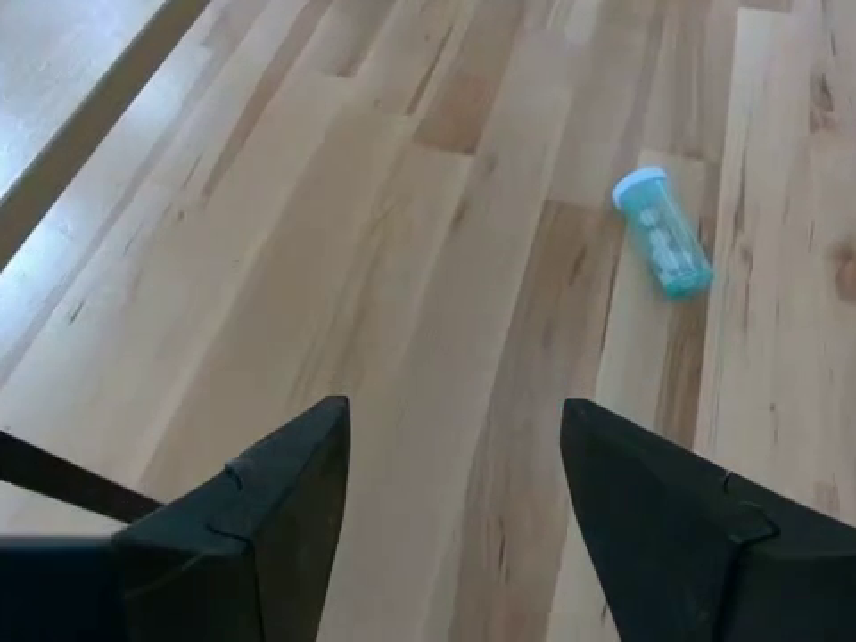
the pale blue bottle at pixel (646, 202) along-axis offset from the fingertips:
19.3 centimeters
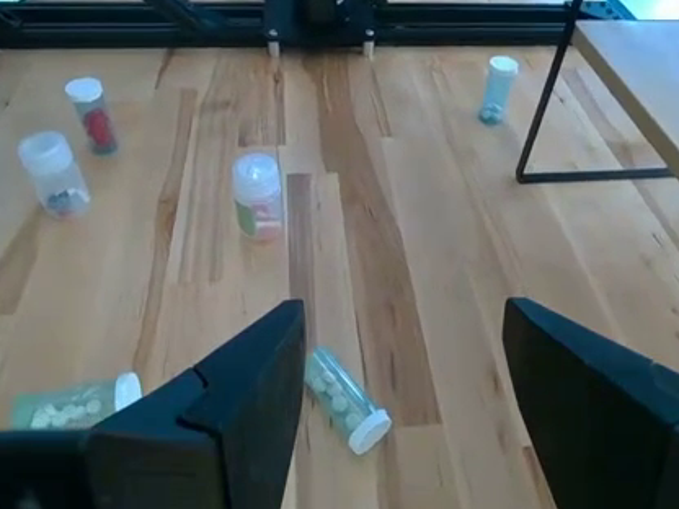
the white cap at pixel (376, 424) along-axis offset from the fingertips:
13.9 centimeters
